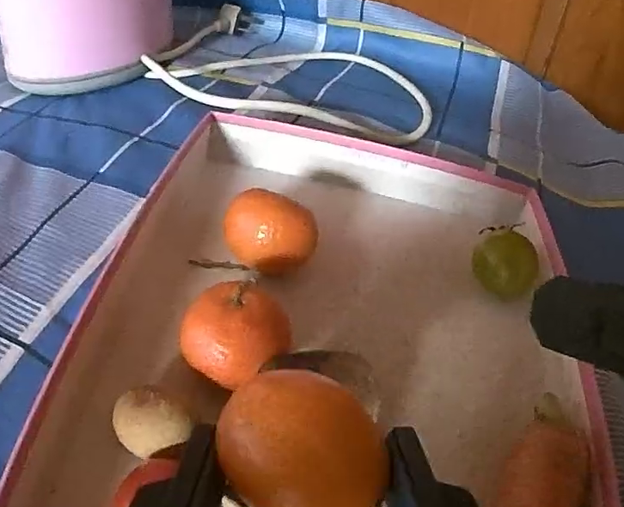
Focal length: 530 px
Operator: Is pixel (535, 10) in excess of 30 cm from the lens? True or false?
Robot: true
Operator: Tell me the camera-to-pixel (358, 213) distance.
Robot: 28.0 cm.
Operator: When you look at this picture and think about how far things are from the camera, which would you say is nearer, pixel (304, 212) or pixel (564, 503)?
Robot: Looks like pixel (564, 503).
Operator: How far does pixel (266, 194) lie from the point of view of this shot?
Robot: Looks like 22.2 cm.
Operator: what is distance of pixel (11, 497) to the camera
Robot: Roughly 11.9 cm.
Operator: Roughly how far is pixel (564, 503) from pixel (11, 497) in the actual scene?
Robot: Roughly 17.0 cm.
